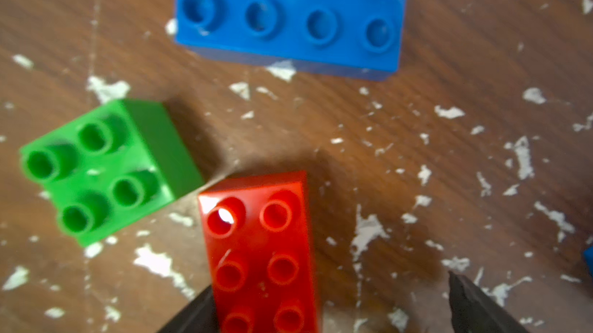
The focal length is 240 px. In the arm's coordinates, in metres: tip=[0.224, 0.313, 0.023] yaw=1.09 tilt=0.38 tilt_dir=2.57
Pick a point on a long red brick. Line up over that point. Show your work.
Long red brick: at (263, 273)
Where the gripper would land: (334, 287)
Gap right in the picture: about -0.022 m
Gap up in the picture: about 0.018 m
Picture right, in the arm's axes = (cos(yaw), sin(yaw)) = (cos(1.09), sin(1.09)) = (0.462, 0.887)
Picture up, in the arm's axes = (-sin(yaw), cos(yaw)) = (-0.887, 0.462)
Move = gap right * picture right + gap up * picture up = -0.022 * (0.462, 0.887) + 0.018 * (-0.887, 0.462) = (-0.026, -0.011) m
Goal = tip + move = (0.224, 0.313) + (-0.026, -0.011) = (0.198, 0.302) m
Distance to move = sqrt((-0.026)^2 + (-0.011)^2) = 0.028 m
Lined up already (within 0.02 m)? 0.028 >= 0.02, so no
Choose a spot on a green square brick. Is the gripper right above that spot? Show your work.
Green square brick: at (105, 168)
Where the gripper would land: (334, 287)
Gap right in the picture: about -0.066 m
Gap up in the picture: about 0.048 m
Picture right, in the arm's axes = (cos(yaw), sin(yaw)) = (cos(1.09), sin(1.09)) = (0.462, 0.887)
Picture up, in the arm's axes = (-sin(yaw), cos(yaw)) = (-0.887, 0.462)
Move = gap right * picture right + gap up * picture up = -0.066 * (0.462, 0.887) + 0.048 * (-0.887, 0.462) = (-0.073, -0.036) m
Goal = tip + move = (0.224, 0.313) + (-0.073, -0.036) = (0.151, 0.277) m
Distance to move = sqrt((-0.073)^2 + (-0.036)^2) = 0.081 m
Lined up (within 0.02 m)? 0.081 >= 0.02, so no
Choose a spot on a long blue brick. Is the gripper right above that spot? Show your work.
Long blue brick: at (293, 2)
Where the gripper would land: (334, 287)
Gap right in the picture: about -0.012 m
Gap up in the picture: about 0.092 m
Picture right, in the arm's axes = (cos(yaw), sin(yaw)) = (cos(1.09), sin(1.09)) = (0.462, 0.887)
Picture up, in the arm's axes = (-sin(yaw), cos(yaw)) = (-0.887, 0.462)
Move = gap right * picture right + gap up * picture up = -0.012 * (0.462, 0.887) + 0.092 * (-0.887, 0.462) = (-0.087, 0.032) m
Goal = tip + move = (0.224, 0.313) + (-0.087, 0.032) = (0.137, 0.345) m
Distance to move = sqrt((-0.087)^2 + 0.032^2) = 0.093 m
Lined up (within 0.02 m)? 0.093 >= 0.02, so no
